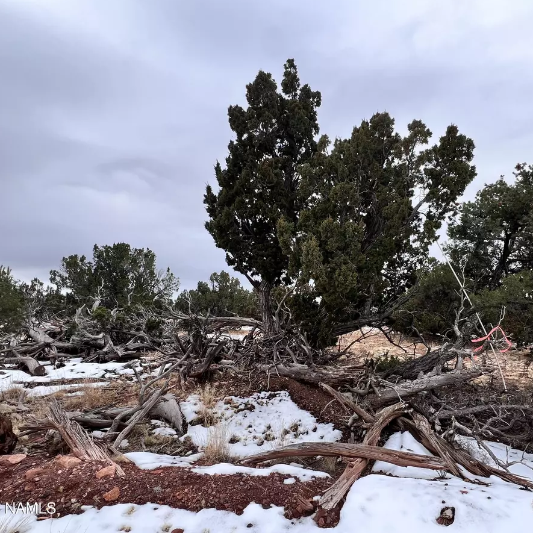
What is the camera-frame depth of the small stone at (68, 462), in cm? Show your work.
Edges: (54, 462), (81, 461)
Real size parallel to the image plane: about 28.1 cm
Size in the image = sqrt((81 - 54)^2 + (462 - 461)^2) = 27 px
Focal length: about 330 px
Distance from the camera = focal length * real size / size in the image = 330 * 28.1 / 27 = 343.4 cm
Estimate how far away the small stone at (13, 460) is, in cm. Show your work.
Edges: (0, 460), (26, 456)
Real size parallel to the image plane: about 27.8 cm
Size in the image = sqrt((26 - 0)^2 + (460 - 456)^2) = 26 px
Distance from the camera = focal length * real size / size in the image = 330 * 27.8 / 26 = 352.8 cm
